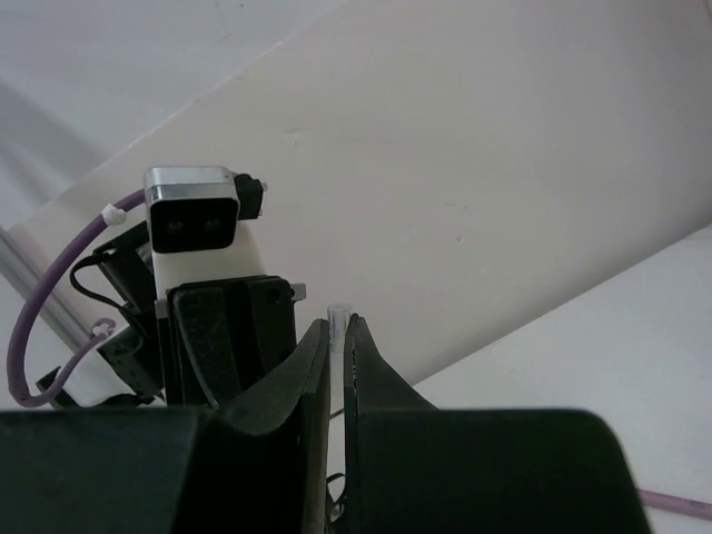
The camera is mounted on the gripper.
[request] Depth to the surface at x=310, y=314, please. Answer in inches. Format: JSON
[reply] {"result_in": 28.5}
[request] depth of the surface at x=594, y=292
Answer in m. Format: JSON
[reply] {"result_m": 0.677}
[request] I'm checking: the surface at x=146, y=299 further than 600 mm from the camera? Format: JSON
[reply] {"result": false}
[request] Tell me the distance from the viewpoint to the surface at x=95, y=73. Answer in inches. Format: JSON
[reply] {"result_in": 25.3}
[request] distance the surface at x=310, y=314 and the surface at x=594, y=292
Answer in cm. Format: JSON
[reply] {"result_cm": 44.8}
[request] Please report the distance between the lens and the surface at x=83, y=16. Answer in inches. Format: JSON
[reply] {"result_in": 24.5}
